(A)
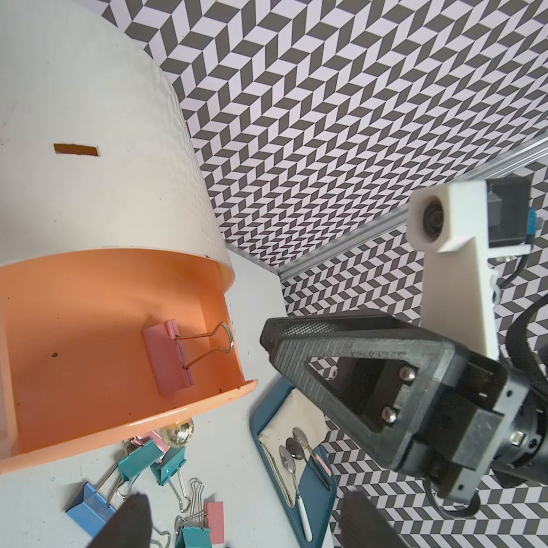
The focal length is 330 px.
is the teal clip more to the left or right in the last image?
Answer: left
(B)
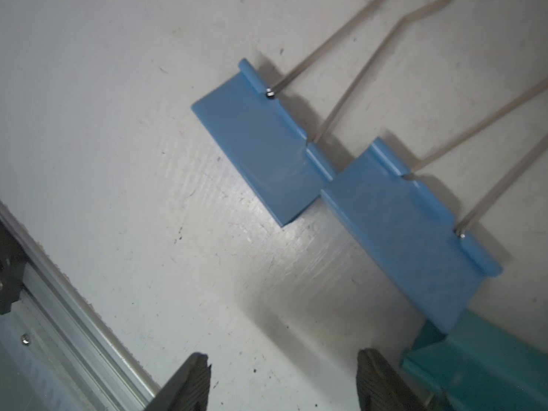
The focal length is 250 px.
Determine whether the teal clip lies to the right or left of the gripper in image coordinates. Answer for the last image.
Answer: right
